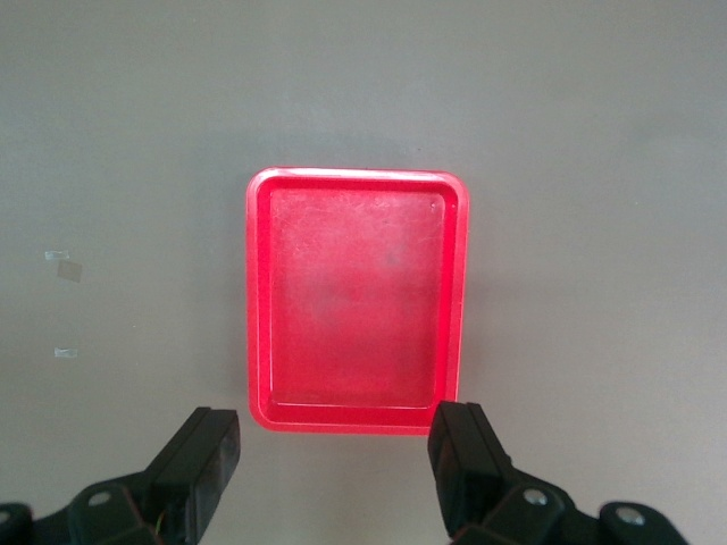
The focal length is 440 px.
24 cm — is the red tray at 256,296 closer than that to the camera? no
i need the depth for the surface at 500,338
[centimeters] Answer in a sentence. The distance from the camera to the surface at 500,338 is 57.3 cm.
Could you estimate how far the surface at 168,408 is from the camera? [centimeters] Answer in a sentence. In camera coordinates, the surface at 168,408 has a depth of 59.3 cm.
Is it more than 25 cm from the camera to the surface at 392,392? yes
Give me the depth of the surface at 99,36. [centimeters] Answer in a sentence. Along the camera's viewing axis, the surface at 99,36 is 52.1 cm out.
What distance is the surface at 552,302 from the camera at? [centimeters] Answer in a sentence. The camera's distance to the surface at 552,302 comes out to 56.5 cm.
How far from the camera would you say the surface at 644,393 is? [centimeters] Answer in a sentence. The camera's distance to the surface at 644,393 comes out to 58.3 cm.
